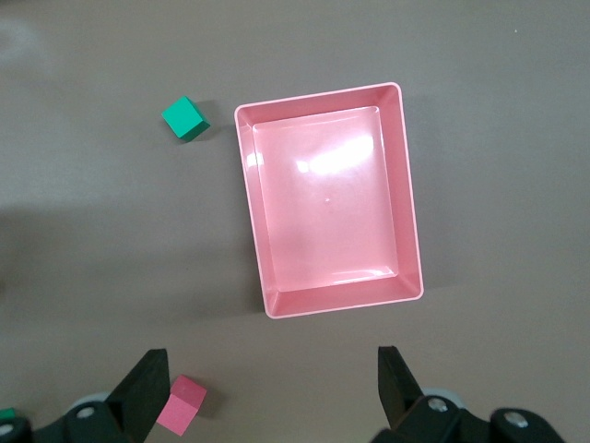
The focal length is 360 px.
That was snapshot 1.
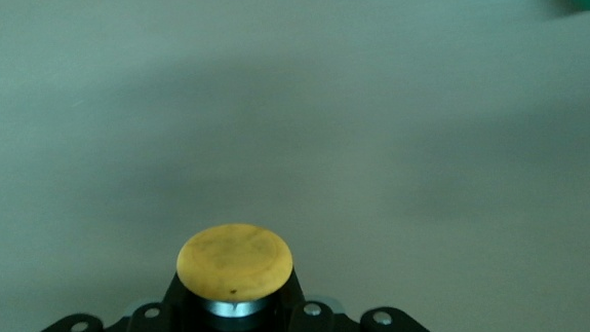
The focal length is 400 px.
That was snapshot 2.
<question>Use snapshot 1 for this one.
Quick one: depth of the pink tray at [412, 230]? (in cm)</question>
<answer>Roughly 52.5 cm.</answer>
